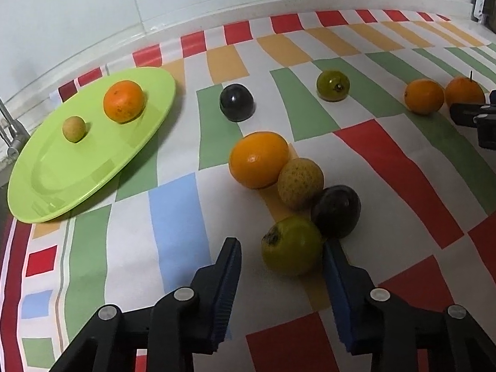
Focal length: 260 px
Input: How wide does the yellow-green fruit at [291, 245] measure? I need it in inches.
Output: Somewhere near 1.1 in.
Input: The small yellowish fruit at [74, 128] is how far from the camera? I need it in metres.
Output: The camera is 0.201 m from the small yellowish fruit at [74, 128].
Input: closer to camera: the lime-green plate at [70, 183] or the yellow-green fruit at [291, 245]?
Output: the yellow-green fruit
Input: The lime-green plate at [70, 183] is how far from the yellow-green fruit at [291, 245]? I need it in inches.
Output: I get 7.8 in.
